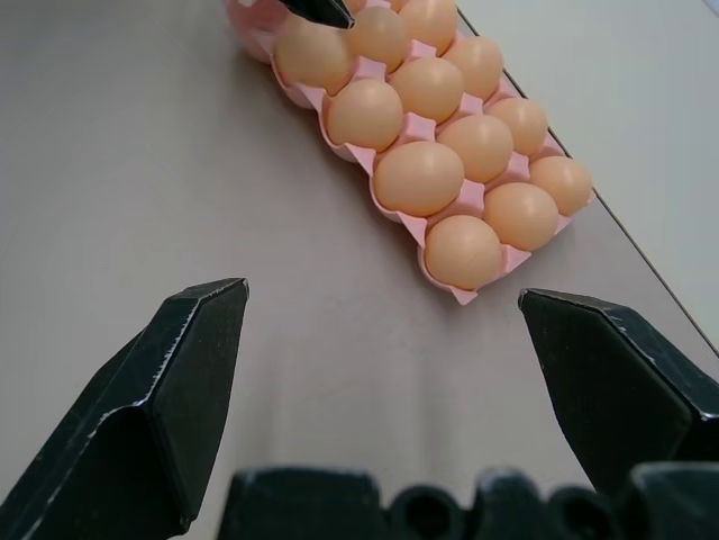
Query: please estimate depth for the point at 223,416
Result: ~9 cm
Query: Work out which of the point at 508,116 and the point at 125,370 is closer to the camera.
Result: the point at 125,370
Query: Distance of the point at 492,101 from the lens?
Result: ~29 cm
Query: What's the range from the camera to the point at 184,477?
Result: ~6 cm
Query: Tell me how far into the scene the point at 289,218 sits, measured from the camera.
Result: ~24 cm
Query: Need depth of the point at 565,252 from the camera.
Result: ~29 cm
